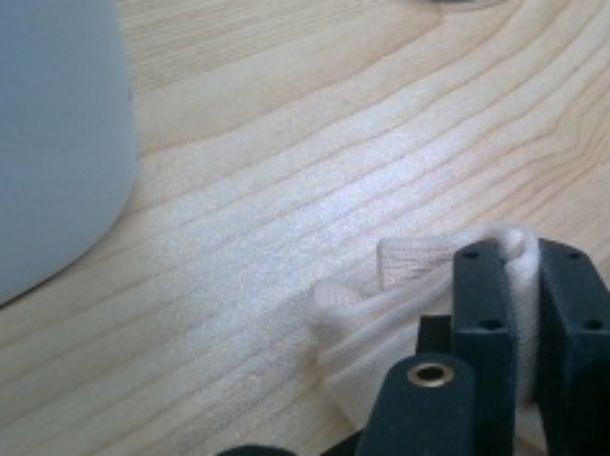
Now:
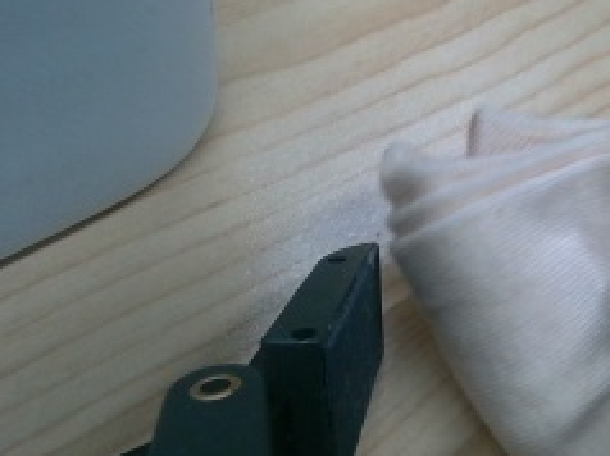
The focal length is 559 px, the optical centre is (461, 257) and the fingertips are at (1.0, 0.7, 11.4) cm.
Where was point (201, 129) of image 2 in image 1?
[119, 208]
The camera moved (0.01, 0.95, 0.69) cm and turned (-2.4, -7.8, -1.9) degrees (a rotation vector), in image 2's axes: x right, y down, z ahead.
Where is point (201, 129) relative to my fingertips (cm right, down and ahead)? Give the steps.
Match in image 1: (119, 208)
Lens distortion: small
Without the rotation = (119, 208) rotated by (2.4, 7.8, 1.9) degrees = (217, 179)
Shift in y = 179 − 129 = 50 px
Pixels from centre = 179 − 257 = -78 px
Depth = (focal length × move down − pixels from centre × move ahead) ÷ shift = (559 × 0.95 − (-78) × 0.69) ÷ 50 = (531.05 − (-53.82)) ÷ 50 = 584.87 ÷ 50 = 11.7 cm
Right of the camera = (x − centre x) × depth ÷ focal length = (201 − 461) × 11.7 ÷ 559 = -5.4 cm
Down from the camera = (y − centre y) × depth ÷ focal length = (129 − 257) × 11.7 ÷ 559 = -2.7 cm
From the fingertips = (right, down, depth) − fingertips = (-5.4, -2.7, 11.7) − (1.0, 0.7, 11.4) = (-6.4, -3.4, 0.3) cm
Would closing now pinch that exact spot? no
